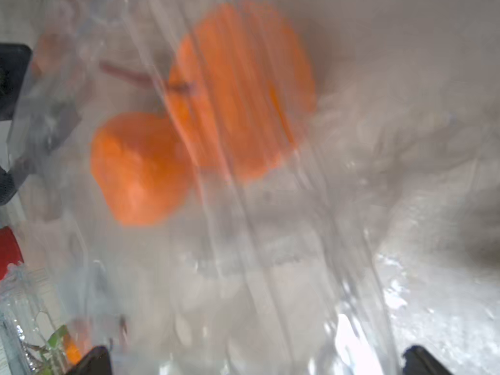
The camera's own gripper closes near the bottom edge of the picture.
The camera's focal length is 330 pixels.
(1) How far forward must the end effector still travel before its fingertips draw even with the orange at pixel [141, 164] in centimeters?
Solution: 6.2
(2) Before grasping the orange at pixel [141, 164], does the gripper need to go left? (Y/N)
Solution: Y.
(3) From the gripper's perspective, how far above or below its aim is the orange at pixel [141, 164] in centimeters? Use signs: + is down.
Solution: -3.3
